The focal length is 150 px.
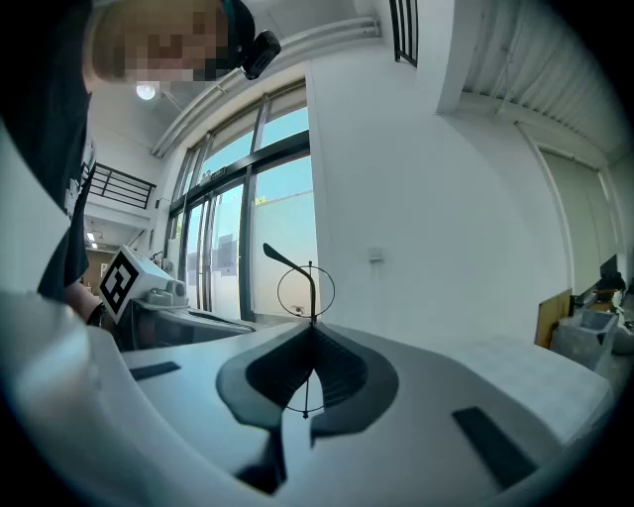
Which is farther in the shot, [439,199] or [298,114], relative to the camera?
[298,114]

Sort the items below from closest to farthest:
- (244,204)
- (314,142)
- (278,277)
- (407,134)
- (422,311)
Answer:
(422,311) < (407,134) < (314,142) < (278,277) < (244,204)

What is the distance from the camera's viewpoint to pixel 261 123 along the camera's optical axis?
1.937m

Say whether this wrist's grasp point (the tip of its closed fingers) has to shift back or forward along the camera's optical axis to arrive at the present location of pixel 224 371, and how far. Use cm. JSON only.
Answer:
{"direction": "back", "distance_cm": 6.3}

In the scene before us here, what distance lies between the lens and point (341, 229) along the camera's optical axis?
3.168ft

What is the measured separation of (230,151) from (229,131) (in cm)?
80.6

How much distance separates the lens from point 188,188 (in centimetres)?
241.4

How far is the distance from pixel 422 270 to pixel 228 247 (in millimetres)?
2013

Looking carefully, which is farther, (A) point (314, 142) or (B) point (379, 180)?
(A) point (314, 142)

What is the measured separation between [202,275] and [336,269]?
198.1 centimetres

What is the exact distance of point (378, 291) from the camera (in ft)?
2.758

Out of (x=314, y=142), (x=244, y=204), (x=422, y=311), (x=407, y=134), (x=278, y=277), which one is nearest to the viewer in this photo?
(x=422, y=311)

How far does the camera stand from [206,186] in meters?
1.999

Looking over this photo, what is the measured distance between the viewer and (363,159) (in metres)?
0.971

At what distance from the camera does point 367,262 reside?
0.887 m

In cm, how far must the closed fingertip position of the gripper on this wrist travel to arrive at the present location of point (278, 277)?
143.9

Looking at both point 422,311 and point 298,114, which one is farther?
point 298,114

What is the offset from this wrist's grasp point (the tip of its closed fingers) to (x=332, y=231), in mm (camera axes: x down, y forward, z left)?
(-180, 876, -120)

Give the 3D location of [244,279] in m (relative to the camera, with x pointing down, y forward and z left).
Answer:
(0.331, 1.559, 0.797)

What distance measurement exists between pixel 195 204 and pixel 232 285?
1782 mm

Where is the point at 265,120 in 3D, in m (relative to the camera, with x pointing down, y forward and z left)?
(-2.260, 2.027, 0.857)

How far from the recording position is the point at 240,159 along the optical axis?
1.776m

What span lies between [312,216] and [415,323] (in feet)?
3.926

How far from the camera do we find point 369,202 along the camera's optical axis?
3.037 feet

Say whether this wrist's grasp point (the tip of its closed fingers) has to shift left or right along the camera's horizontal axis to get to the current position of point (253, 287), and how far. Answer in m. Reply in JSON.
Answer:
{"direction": "left", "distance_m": 0.693}

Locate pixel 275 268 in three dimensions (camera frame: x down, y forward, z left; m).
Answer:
(0.192, 1.498, 0.407)

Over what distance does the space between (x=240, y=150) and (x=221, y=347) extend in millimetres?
2919
